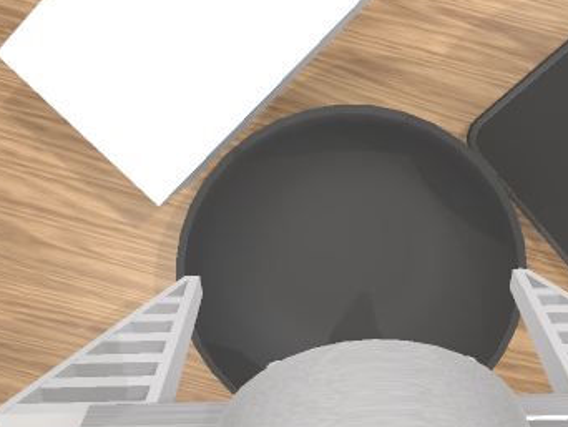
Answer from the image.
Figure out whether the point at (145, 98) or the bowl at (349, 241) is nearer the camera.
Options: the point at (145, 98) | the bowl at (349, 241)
the point at (145, 98)

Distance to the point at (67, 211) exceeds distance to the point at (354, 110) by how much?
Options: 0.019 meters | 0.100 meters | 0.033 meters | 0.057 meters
0.057 meters

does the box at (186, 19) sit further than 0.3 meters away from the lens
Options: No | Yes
No

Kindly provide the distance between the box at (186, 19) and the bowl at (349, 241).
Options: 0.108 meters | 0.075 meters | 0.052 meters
0.108 meters

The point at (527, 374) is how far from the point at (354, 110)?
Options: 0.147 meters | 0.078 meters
0.147 meters

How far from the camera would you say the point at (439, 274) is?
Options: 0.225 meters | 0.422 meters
0.225 meters

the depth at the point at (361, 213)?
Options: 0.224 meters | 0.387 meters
0.224 meters

